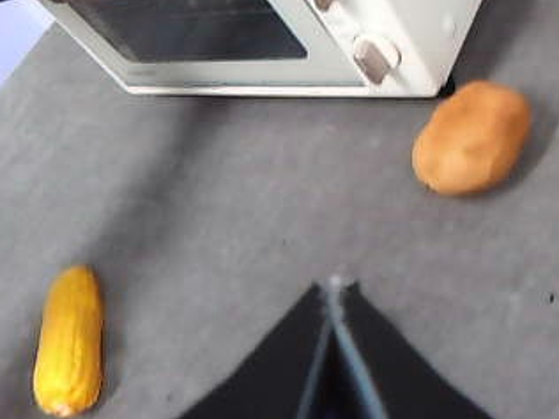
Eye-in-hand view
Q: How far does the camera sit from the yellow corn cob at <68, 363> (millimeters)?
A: 585 mm
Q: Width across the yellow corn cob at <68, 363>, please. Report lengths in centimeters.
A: 4.5 cm
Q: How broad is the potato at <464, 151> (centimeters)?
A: 6.3 cm
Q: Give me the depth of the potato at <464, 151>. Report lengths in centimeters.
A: 51.3 cm
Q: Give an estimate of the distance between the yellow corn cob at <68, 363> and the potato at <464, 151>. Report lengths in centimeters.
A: 32.7 cm
